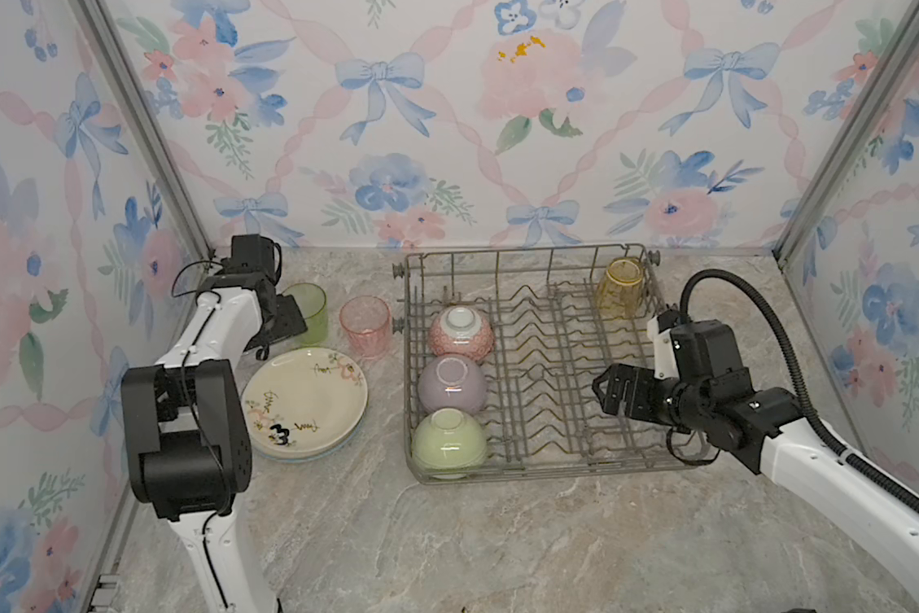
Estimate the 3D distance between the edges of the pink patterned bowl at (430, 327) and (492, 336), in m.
0.107
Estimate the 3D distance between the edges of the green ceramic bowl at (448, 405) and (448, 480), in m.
0.107
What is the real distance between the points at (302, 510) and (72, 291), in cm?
44.9
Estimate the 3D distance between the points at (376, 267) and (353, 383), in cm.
29.4
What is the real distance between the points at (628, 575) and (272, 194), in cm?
89.2
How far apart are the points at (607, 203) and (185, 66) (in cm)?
77.7
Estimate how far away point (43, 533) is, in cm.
78.5
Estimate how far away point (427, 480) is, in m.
0.879
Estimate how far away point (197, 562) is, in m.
0.586
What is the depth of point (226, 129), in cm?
105.6
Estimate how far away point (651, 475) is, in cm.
93.3
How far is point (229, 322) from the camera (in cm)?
64.4
